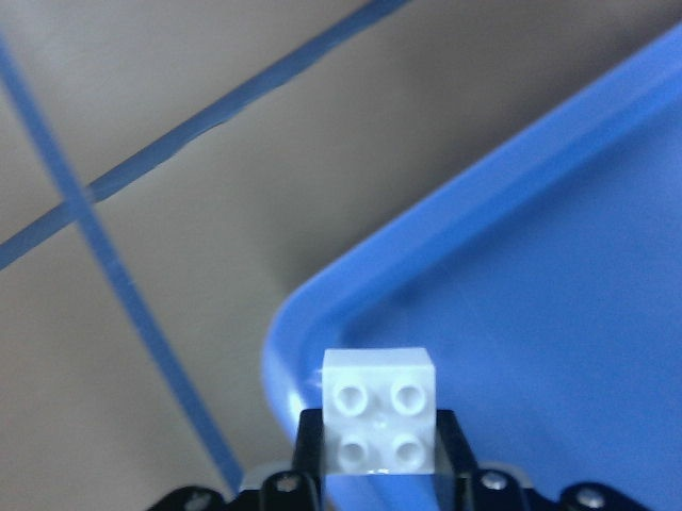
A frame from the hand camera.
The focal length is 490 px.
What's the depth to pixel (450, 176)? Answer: 21.7 cm
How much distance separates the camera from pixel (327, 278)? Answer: 21.8 cm
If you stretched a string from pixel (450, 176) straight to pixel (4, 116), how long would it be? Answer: 21.2 cm
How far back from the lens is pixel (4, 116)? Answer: 23.4 cm
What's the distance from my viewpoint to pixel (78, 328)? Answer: 23.6 cm
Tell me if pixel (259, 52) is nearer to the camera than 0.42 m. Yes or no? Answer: yes
